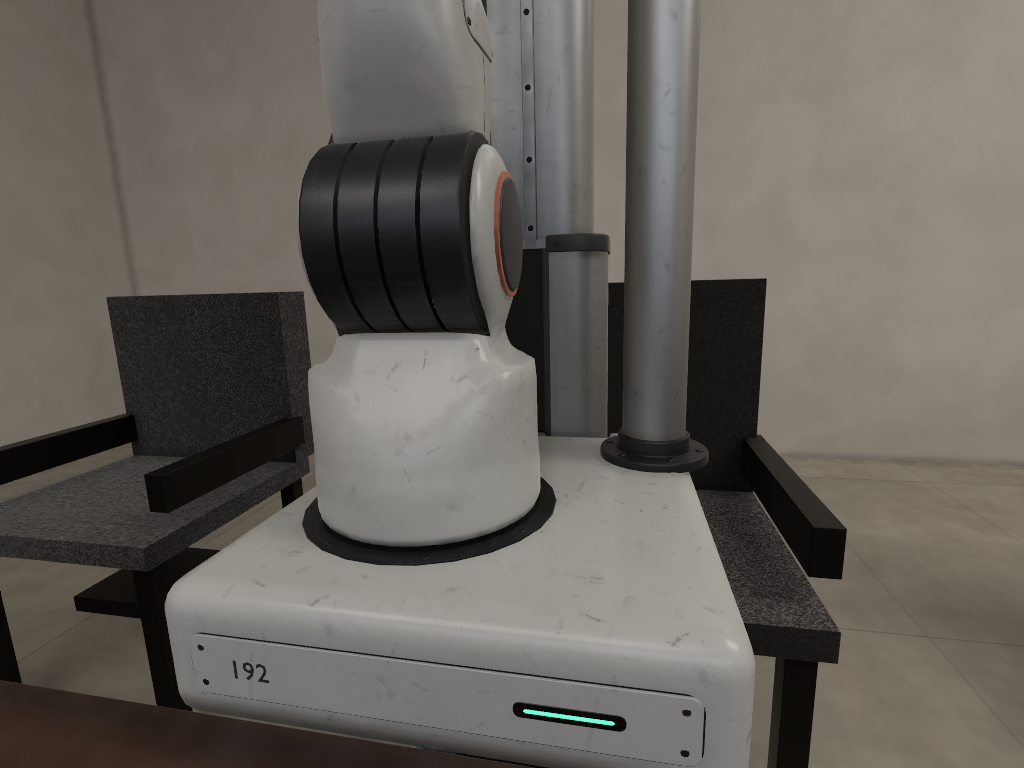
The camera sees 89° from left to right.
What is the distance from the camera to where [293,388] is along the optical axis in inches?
57.26

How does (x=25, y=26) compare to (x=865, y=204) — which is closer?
(x=865, y=204)

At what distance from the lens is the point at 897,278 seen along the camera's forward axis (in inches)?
100.41

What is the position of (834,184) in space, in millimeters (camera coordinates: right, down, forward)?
(1577, -976, 2528)

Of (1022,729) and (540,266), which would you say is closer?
(540,266)

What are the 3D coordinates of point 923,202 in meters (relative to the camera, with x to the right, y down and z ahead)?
(1.965, -0.867, 2.469)

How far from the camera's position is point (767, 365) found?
2.748 m

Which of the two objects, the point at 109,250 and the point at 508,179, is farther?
the point at 109,250

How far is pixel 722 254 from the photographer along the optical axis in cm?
268.9

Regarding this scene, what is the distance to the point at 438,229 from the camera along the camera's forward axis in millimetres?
266

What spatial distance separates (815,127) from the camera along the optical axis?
2.499 meters

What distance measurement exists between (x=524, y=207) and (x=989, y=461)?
3270 millimetres

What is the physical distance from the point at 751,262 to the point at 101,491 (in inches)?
110.13

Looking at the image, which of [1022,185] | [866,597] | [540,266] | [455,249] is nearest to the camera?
[455,249]

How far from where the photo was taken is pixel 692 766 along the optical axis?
22.0 cm

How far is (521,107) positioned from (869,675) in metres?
1.519

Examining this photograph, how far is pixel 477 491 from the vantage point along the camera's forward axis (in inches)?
11.51

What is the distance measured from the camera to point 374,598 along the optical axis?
0.827ft

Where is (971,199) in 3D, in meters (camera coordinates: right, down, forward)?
(2.158, -0.867, 2.428)

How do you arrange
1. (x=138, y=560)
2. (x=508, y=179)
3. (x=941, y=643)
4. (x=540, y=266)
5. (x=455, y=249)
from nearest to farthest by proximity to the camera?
1. (x=455, y=249)
2. (x=508, y=179)
3. (x=540, y=266)
4. (x=138, y=560)
5. (x=941, y=643)

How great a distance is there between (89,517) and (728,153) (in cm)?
288.3

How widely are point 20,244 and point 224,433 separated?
2407mm

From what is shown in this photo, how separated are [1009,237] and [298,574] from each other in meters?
3.354
